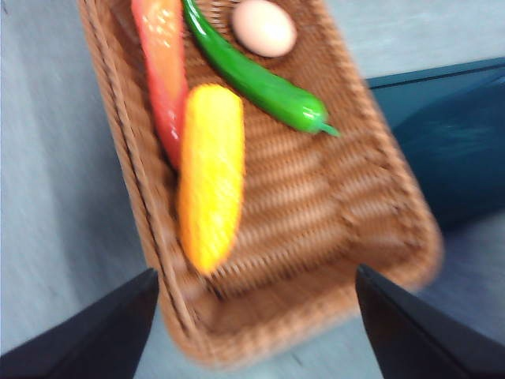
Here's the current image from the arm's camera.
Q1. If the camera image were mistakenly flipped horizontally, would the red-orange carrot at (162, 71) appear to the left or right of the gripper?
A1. Right

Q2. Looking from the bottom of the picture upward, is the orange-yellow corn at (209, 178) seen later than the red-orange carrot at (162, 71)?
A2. No

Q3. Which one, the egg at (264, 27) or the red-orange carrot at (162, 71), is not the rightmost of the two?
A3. The red-orange carrot

